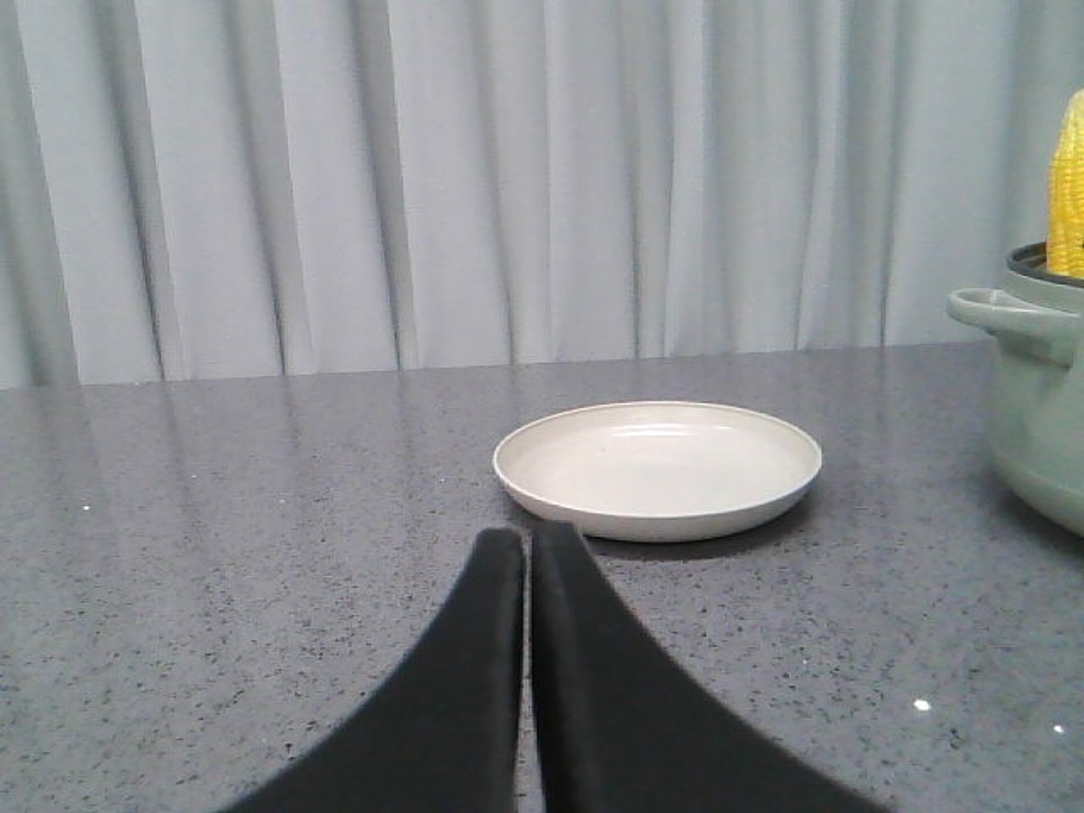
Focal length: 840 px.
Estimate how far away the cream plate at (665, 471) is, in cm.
49.1
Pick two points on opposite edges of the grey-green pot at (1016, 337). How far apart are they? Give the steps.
Real size ≈ 13.5 cm
Edges: (1016, 249), (1016, 493)
Size in pixels = 493 − 249 = 244 px
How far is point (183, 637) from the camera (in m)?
0.395
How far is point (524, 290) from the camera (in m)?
0.859
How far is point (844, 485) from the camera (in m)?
0.508
